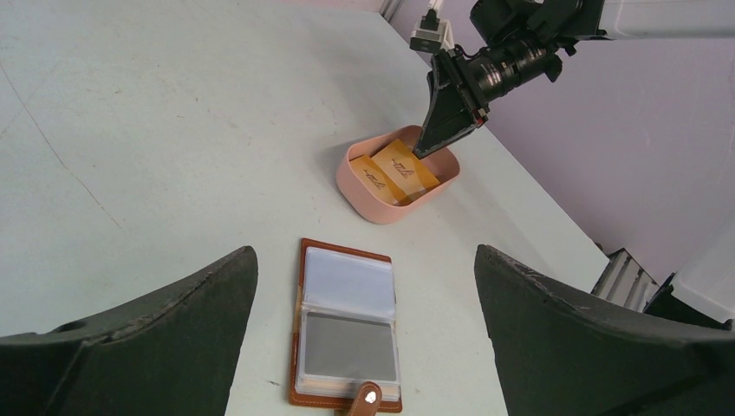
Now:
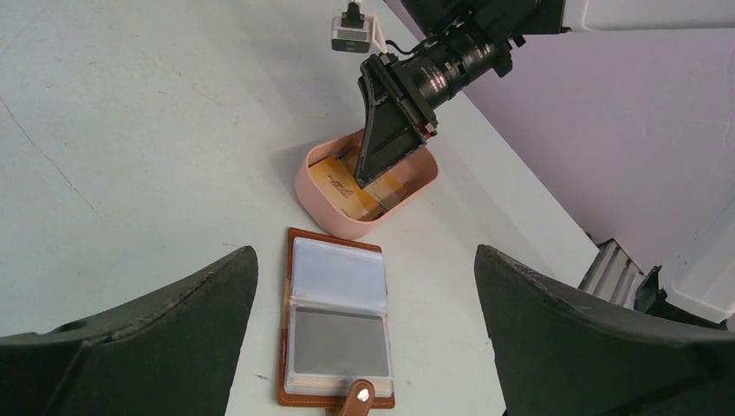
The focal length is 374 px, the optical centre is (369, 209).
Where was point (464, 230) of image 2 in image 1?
[475, 237]
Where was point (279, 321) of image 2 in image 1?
[291, 326]
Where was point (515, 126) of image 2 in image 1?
[519, 140]
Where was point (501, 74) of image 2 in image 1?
moved
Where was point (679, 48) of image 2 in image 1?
[676, 59]
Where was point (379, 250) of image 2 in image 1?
[388, 260]
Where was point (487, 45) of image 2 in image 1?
moved
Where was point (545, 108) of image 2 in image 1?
[548, 121]
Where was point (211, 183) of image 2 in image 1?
[226, 198]
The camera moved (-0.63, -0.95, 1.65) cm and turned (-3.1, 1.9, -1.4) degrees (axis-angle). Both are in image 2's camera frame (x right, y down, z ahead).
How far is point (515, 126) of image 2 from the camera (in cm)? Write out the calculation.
In image 1: (519, 140)
Lens distortion: small
With the camera's turn undone = (519, 140) rotated by (3.1, -1.9, 1.4) degrees = (508, 123)
Shift in x = 508 - 515 = -7 px, too small to triangulate
Depth by eye: about 75.9 cm
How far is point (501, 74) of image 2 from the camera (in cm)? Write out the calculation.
In image 1: it moved, so can't triangulate
Depth by eye: about 40.2 cm
